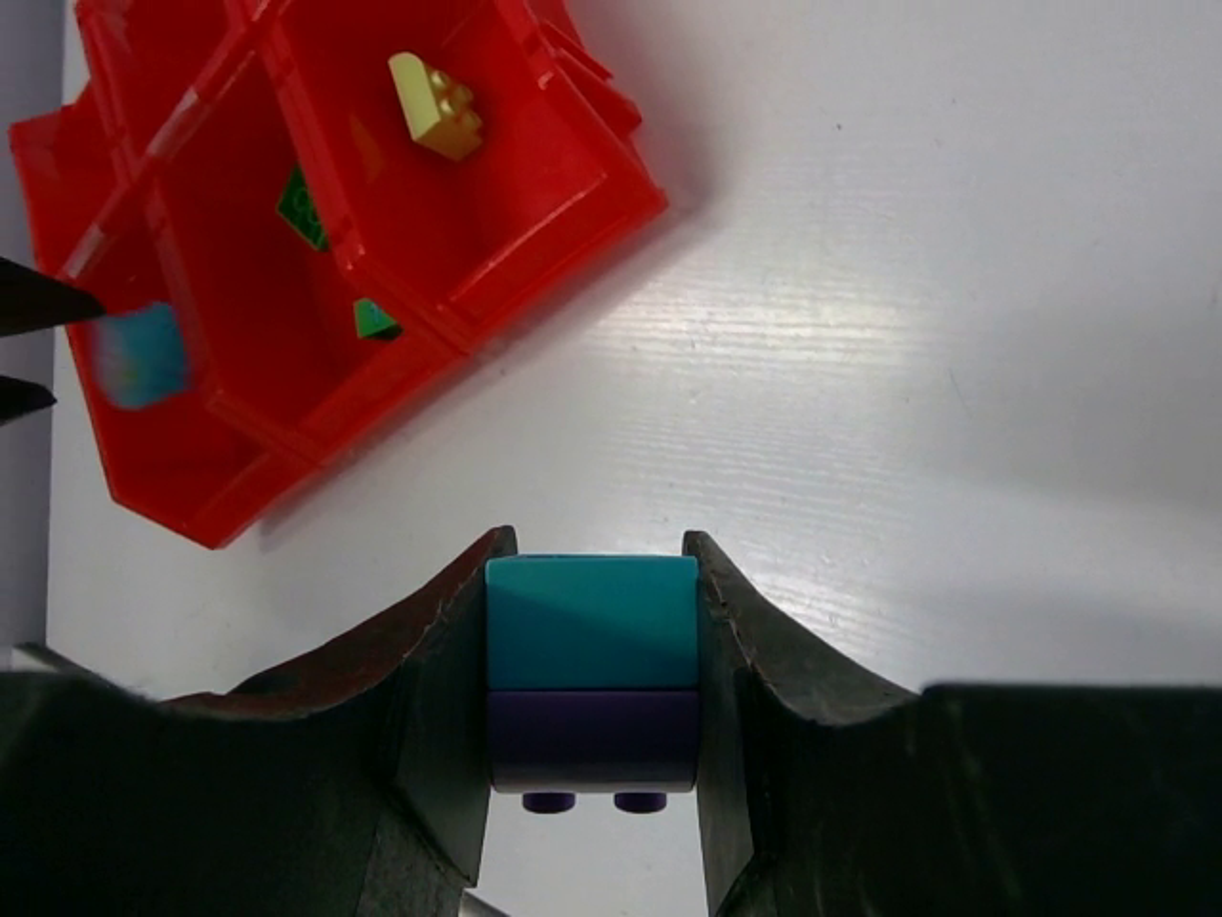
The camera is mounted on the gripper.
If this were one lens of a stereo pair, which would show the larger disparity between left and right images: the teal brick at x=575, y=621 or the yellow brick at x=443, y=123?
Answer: the teal brick
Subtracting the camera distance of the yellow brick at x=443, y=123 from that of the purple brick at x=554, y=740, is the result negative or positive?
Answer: negative
